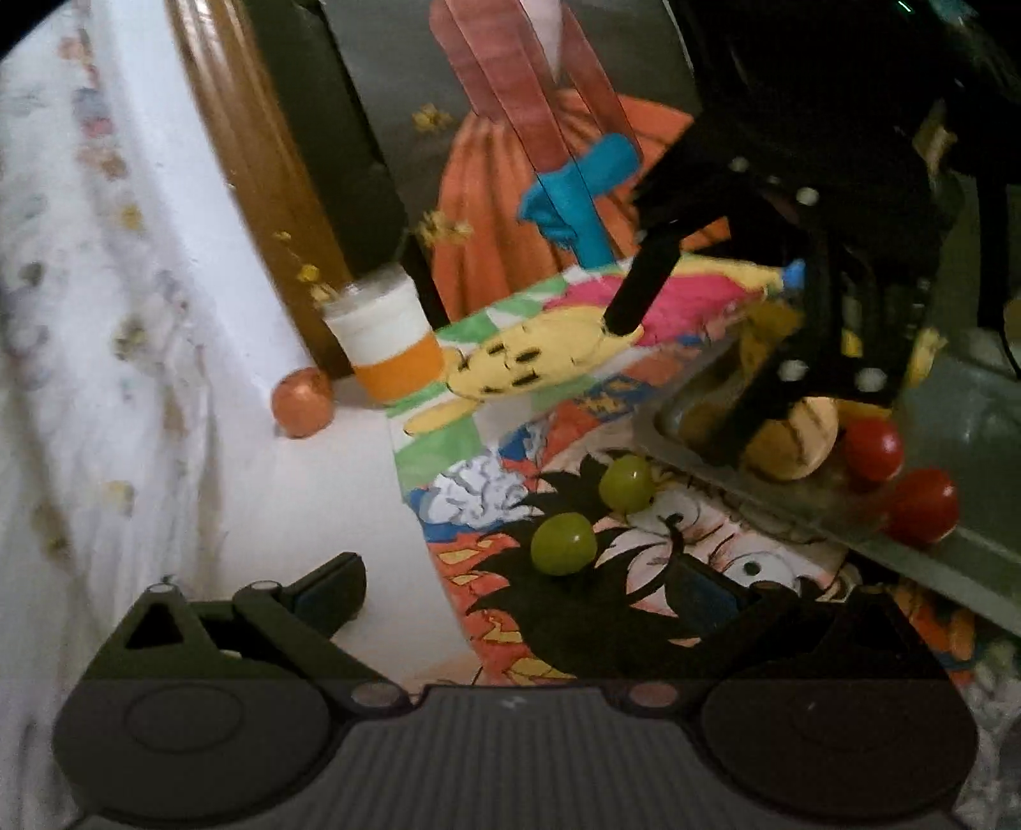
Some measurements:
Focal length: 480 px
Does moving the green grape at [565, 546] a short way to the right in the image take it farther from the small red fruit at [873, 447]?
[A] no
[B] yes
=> [A] no
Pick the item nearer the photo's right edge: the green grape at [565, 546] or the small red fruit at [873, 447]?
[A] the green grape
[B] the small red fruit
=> [B] the small red fruit
